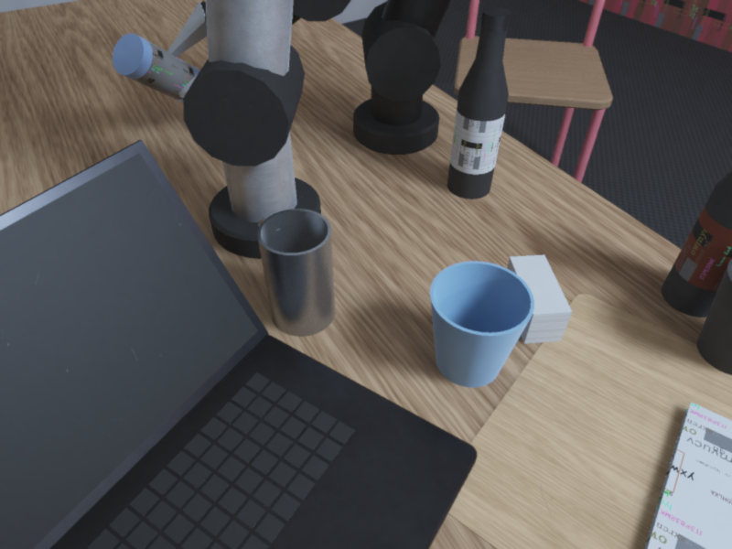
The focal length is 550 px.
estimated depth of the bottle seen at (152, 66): 71.8 cm.
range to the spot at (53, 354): 41.1 cm.
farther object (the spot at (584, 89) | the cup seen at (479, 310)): The spot at (584, 89).
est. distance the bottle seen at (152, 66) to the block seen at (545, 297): 57.4 cm.
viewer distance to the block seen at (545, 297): 54.4 cm.
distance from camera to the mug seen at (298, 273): 50.4 cm.
